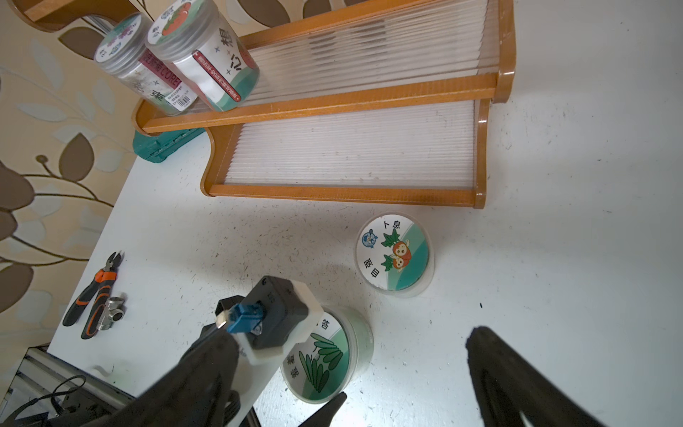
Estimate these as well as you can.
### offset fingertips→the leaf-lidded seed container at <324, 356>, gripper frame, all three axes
23 mm to the left, 142 mm down, 90 mm forward

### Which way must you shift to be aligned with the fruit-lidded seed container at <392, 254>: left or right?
Right

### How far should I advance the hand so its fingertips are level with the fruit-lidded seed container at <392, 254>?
140 mm

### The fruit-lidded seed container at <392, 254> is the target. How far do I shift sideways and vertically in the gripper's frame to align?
46 mm to the right, 63 mm down

